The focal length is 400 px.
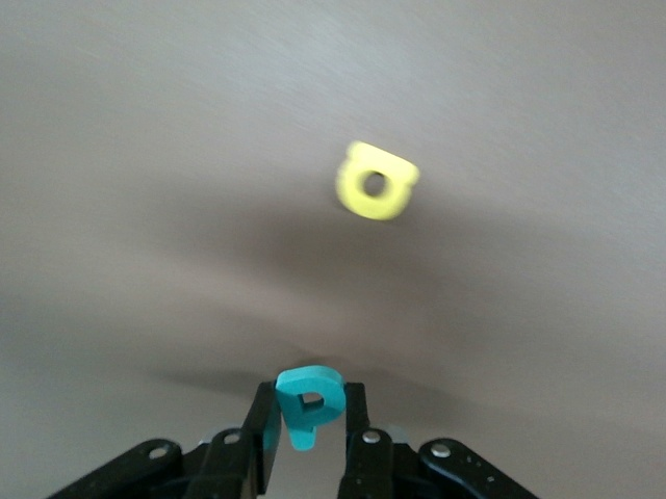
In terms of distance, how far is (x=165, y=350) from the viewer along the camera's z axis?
17.6cm

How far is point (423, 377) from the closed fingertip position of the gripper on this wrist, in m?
0.050

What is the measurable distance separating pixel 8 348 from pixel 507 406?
224 millimetres

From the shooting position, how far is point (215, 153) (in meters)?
0.155

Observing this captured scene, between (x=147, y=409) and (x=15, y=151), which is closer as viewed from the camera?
(x=15, y=151)

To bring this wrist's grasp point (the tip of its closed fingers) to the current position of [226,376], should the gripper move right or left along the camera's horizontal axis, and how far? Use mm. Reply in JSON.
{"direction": "left", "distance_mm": 38}

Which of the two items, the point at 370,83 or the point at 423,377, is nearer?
the point at 370,83

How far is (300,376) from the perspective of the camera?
0.471ft

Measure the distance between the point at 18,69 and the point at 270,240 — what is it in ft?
0.371

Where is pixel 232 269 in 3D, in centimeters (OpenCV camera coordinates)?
(-4.3, 0.6, 16.6)

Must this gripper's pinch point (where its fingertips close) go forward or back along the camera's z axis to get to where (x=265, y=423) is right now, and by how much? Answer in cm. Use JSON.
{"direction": "back", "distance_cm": 3.2}

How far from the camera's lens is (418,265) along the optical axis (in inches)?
6.40

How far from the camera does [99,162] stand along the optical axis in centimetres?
15.7

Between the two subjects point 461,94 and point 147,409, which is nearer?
point 461,94

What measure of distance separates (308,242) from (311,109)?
51 millimetres

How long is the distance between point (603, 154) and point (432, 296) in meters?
0.083

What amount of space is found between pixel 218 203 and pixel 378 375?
9.9 cm

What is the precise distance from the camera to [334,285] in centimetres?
16.6

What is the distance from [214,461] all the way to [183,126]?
0.382 ft

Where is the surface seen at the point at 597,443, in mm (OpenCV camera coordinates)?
(118, 85, 180)

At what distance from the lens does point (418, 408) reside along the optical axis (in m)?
0.178

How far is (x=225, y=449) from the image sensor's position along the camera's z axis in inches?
4.43

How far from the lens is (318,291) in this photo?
0.167 meters

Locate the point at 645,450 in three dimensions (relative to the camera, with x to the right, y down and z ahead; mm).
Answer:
(139, 88, 180)

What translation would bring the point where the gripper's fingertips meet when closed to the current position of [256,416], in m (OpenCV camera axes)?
(-0.016, -0.008, -0.030)
